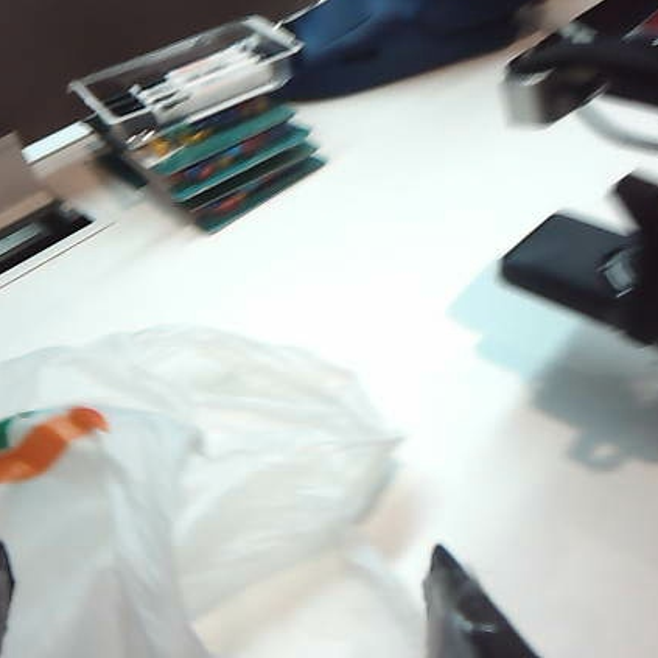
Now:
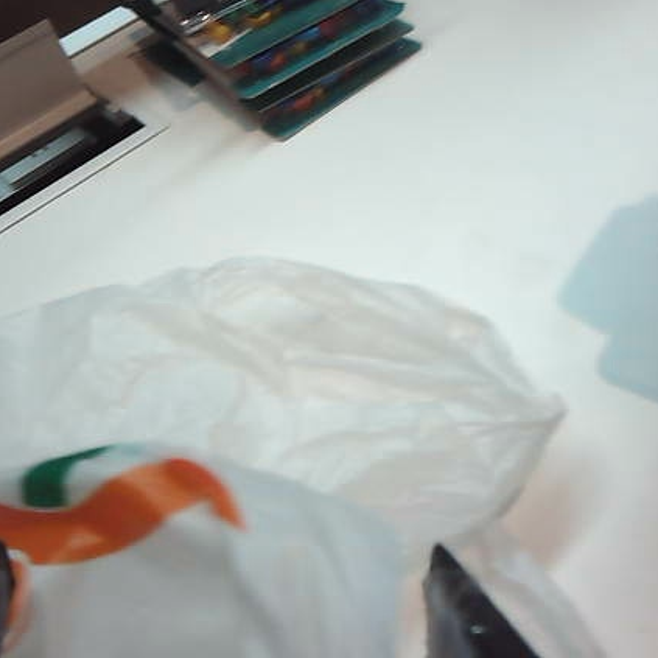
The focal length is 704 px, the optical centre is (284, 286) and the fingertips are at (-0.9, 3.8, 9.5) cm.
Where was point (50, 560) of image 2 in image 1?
out of view
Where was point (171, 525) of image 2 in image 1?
[73, 447]
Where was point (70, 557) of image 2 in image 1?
[10, 479]
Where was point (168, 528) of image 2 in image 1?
[71, 450]
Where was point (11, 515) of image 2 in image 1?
out of view
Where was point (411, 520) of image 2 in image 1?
[282, 517]
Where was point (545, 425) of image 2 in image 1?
[386, 444]
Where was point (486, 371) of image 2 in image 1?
[348, 408]
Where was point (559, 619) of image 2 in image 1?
[391, 592]
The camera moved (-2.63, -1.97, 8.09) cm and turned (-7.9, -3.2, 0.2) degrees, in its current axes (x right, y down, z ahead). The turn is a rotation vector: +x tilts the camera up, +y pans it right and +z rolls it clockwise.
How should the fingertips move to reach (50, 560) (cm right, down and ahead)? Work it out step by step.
Match in image 1: out of view, so can't triangulate
Depth ≈ 11.7 cm
Right of the camera = (x - centre x) × depth / focal length = (50 - 284) × 11.7 / 704 = -3.9 cm
Down from the camera = (y - centre y) × depth / focal length = (560 - 286) × 11.7 / 704 = 4.6 cm
From the fingertips = (right, down, depth) - fingertips = (-3.9, 4.6, 11.7) - (-0.9, 3.8, 9.5) = (-3.0, 0.8, 2.2) cm
Between the fingers? no
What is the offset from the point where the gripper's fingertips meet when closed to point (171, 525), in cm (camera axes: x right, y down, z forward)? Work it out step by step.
Match in image 1: (73, 447)
Lens distortion: small
With the camera's turn undone = (73, 447) rotated by (7.9, 3.2, -0.2) degrees = (120, 346)
Disparity in y = 346 - 525 = -179 px
Pixels from centre = 346 - 286 = 60 px
Depth = (focal length × move down - pixels from centre × move ahead) / disparity = (704 × (-1.97) - 60 × 8.09) / (-179) = (-1386.88 - 485.4) / (-179) = -1872.28 / (-179) = 10.5 cm
Right of the camera = (x - centre x) × depth / focal length = (171 - 284) × 10.5 / 704 = -1.7 cm
Down from the camera = (y - centre y) × depth / focal length = (525 - 286) × 10.5 / 704 = 3.6 cm
From the fingertips = (right, down, depth) - fingertips = (-1.7, 3.6, 10.5) - (-0.9, 3.8, 9.5) = (-0.8, -0.2, 1.0) cm
Between the fingers? maybe
